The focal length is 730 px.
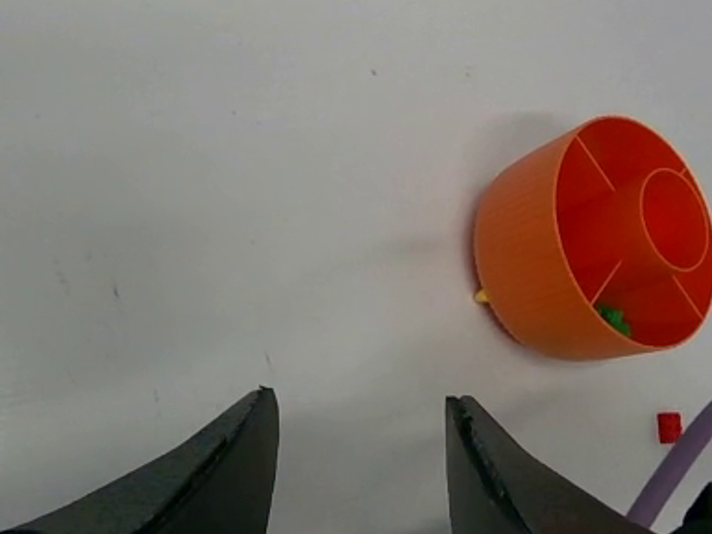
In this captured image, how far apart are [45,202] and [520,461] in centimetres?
32.2

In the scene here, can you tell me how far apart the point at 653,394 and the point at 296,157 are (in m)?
0.334

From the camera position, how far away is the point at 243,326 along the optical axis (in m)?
0.399

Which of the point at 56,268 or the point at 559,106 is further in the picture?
the point at 559,106

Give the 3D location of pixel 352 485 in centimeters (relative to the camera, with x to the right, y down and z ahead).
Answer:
(-0.2, 12.5, 40.8)

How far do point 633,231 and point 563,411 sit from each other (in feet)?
0.492

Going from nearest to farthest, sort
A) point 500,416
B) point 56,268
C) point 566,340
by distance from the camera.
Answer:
1. point 56,268
2. point 566,340
3. point 500,416

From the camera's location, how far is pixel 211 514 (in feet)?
0.297

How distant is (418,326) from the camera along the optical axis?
1.500 ft

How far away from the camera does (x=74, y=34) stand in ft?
1.291

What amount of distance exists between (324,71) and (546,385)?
0.848 ft

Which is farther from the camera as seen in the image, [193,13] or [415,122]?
[415,122]

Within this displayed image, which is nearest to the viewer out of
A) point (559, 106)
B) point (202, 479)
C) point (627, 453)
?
point (202, 479)

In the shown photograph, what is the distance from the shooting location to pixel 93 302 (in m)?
0.364

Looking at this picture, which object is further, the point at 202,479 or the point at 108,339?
the point at 108,339

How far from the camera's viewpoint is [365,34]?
1.615 ft

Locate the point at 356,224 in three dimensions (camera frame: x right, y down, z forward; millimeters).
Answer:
(0, -26, 452)

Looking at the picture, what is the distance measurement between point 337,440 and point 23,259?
19.0cm

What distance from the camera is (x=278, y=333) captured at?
409 millimetres

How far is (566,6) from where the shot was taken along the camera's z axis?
0.607 metres

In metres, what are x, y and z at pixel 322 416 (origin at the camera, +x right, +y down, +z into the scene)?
(-0.019, 0.086, 0.409)

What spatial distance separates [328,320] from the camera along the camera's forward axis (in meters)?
0.426

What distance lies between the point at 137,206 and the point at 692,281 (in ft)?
1.172
